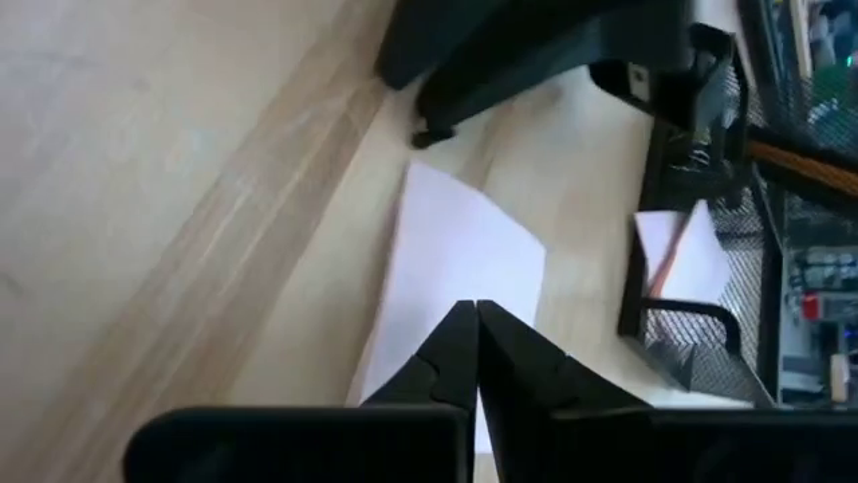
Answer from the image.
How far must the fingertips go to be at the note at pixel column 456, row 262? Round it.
Approx. 4 centimeters

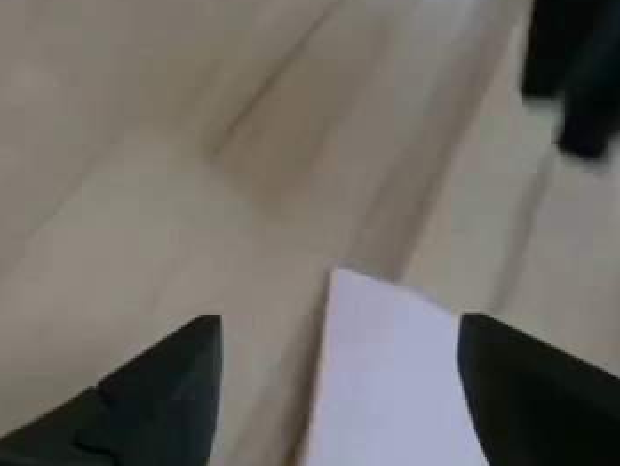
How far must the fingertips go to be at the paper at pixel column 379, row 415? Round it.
Approx. 8 centimeters

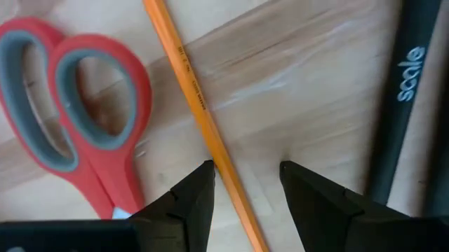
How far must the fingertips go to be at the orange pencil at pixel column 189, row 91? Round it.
Approx. 5 centimeters

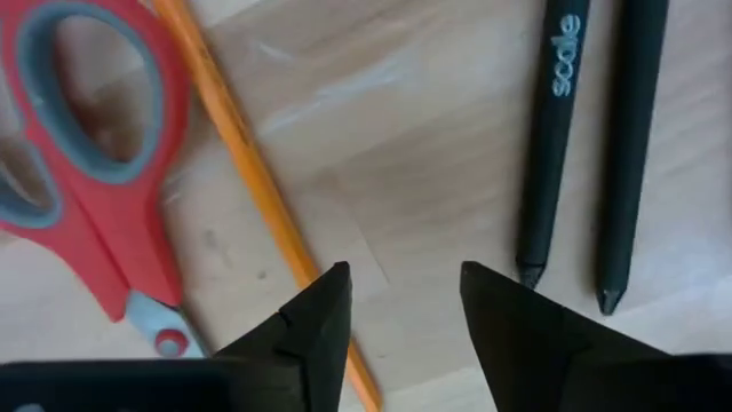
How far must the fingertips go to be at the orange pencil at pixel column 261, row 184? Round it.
Approx. 5 centimeters

